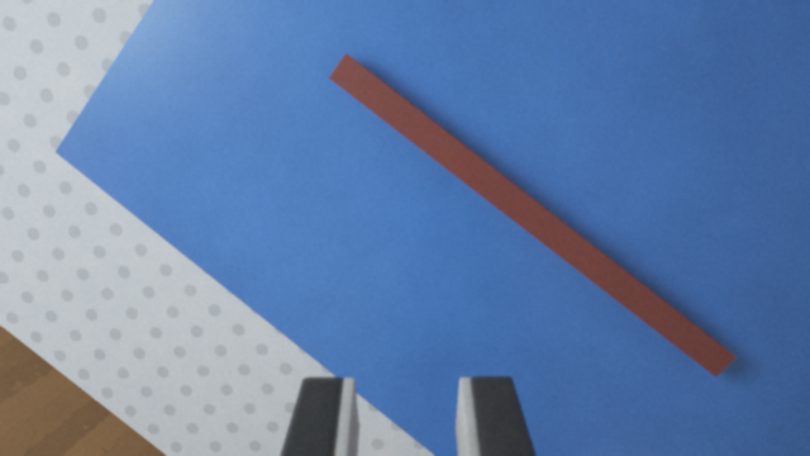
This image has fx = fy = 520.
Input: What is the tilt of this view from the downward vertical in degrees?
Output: 13
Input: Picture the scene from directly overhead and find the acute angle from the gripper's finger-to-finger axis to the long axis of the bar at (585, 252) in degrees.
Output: 37
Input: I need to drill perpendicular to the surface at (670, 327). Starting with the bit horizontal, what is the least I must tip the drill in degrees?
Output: 90
